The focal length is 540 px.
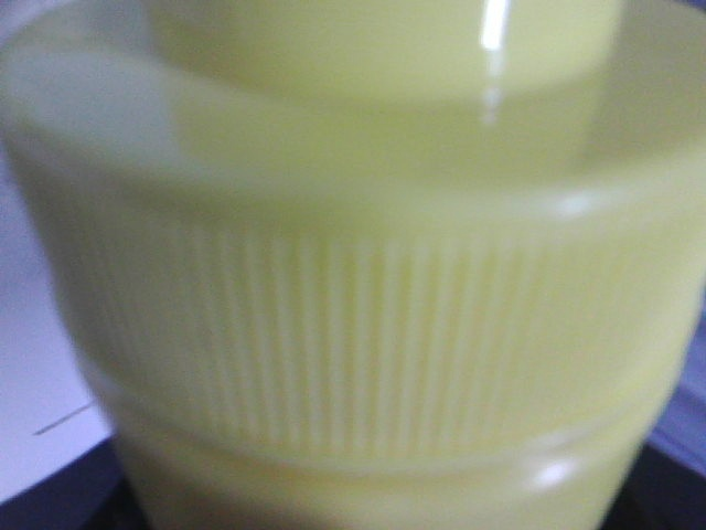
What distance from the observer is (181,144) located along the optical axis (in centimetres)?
14.7

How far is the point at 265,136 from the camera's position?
0.171 meters

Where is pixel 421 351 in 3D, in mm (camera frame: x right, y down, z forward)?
(11, 15, 81)

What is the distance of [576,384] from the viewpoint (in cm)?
11.1

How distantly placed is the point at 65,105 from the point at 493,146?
0.137 m

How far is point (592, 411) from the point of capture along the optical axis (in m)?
0.115

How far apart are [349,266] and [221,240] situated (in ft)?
0.097

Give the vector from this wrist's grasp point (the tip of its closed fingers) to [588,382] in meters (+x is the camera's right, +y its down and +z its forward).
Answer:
(0.052, -0.002, 0.010)

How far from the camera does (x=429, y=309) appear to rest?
8.4 centimetres

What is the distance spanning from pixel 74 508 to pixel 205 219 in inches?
2.57

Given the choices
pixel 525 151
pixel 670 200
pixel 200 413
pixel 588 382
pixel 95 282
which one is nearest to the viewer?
pixel 200 413

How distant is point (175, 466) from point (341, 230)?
0.049m

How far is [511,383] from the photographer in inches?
3.27

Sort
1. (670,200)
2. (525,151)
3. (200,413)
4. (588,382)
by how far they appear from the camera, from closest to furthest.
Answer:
(200,413), (588,382), (525,151), (670,200)

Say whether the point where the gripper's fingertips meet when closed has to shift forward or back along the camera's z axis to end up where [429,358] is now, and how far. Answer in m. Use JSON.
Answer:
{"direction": "back", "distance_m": 0.024}

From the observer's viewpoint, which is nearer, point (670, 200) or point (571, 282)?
point (571, 282)

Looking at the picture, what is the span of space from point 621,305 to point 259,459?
0.174 m

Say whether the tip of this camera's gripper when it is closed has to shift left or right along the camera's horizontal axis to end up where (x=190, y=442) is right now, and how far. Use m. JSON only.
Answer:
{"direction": "left", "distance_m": 0.026}

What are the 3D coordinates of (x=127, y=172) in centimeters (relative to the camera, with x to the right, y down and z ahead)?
(-5.2, -1.8, 12.7)

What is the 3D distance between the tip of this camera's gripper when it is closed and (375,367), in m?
0.042

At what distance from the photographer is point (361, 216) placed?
11.1 cm

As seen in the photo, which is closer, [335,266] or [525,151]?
[335,266]

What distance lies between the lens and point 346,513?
7.5cm

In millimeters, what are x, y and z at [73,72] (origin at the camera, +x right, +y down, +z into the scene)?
(-67, -44, 134)

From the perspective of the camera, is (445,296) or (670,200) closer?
(445,296)

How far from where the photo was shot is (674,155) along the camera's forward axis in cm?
22.3
